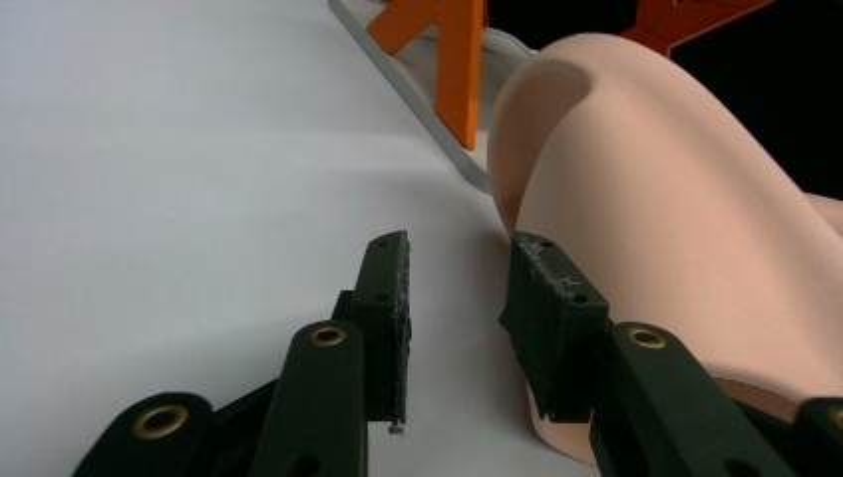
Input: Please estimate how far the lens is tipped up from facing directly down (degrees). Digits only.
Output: 51
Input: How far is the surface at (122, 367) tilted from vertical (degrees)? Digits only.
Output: 90
